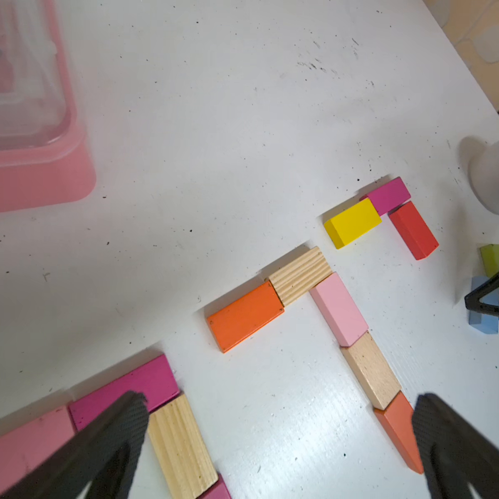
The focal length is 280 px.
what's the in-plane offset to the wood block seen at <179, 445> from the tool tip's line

69 mm left, 108 mm down

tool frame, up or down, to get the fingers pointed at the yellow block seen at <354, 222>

down

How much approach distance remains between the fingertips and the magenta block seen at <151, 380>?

~71 mm

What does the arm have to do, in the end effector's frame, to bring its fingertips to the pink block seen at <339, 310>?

53 mm right, 76 mm down, 143 mm forward

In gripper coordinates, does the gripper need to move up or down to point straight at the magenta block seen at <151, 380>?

down

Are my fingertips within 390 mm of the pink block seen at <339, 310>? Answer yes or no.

yes

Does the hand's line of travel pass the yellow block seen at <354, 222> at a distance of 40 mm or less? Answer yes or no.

no

